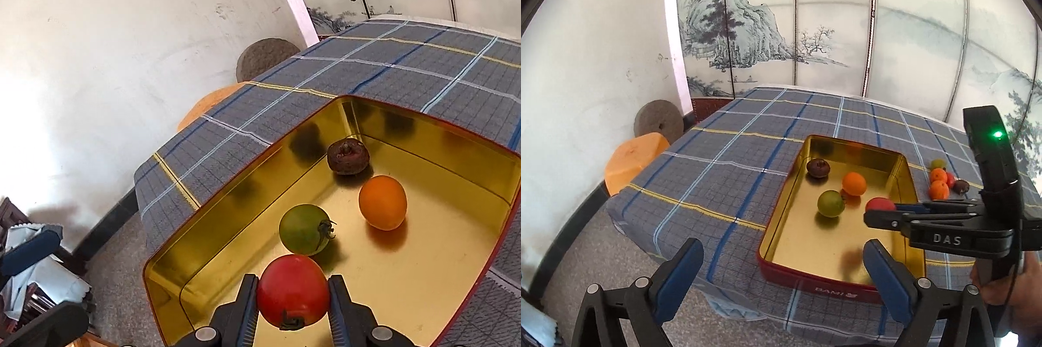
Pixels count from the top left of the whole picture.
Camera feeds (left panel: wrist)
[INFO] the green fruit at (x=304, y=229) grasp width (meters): 0.04
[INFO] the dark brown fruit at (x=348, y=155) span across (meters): 0.04
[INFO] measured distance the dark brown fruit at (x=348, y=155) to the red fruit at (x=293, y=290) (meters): 0.15
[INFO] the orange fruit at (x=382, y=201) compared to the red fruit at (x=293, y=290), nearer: red fruit
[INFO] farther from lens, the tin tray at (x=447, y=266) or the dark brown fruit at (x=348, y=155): dark brown fruit
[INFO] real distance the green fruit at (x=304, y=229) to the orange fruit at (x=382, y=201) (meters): 0.05
